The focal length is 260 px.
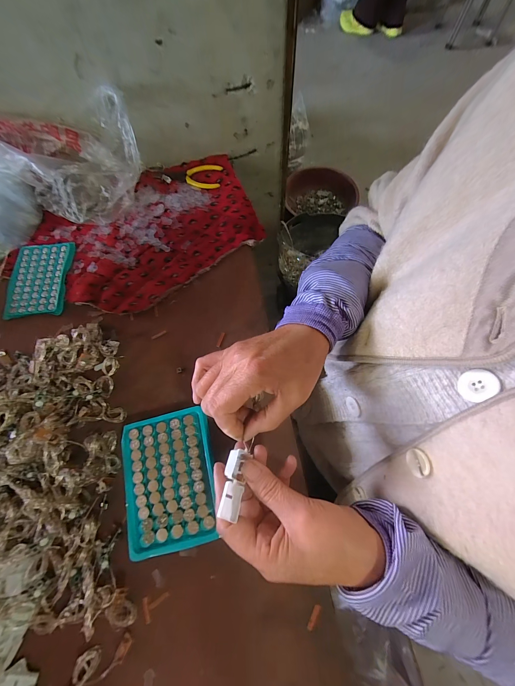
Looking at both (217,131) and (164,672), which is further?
(217,131)

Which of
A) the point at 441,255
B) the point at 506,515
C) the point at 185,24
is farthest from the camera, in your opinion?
the point at 185,24

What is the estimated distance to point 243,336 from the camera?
37.2 cm

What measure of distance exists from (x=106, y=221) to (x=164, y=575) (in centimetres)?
50.7

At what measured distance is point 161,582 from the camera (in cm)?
27.8

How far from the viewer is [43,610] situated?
27.2cm

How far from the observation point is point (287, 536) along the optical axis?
205 millimetres

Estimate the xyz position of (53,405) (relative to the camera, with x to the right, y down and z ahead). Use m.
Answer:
(-0.250, 0.076, 0.317)

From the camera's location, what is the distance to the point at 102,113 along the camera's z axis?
390 mm

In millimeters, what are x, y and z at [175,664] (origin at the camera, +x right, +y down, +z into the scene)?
(-81, 318, 257)

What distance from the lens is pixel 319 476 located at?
1.386ft

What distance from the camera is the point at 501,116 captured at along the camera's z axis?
0.17 metres

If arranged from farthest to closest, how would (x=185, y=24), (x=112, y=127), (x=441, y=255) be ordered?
(x=112, y=127), (x=185, y=24), (x=441, y=255)

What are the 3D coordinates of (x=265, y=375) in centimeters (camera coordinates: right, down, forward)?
(0.7, 2.6, 20.8)

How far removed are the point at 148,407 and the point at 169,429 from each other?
62 millimetres

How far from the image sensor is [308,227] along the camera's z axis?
1.11 meters

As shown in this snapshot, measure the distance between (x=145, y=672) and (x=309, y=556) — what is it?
233 millimetres

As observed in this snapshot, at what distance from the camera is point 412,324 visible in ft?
0.73

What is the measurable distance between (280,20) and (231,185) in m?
0.21

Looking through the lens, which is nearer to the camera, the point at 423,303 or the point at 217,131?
the point at 423,303

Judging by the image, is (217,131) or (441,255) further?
(217,131)

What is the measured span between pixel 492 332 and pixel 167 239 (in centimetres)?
42.8

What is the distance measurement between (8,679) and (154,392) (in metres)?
0.30
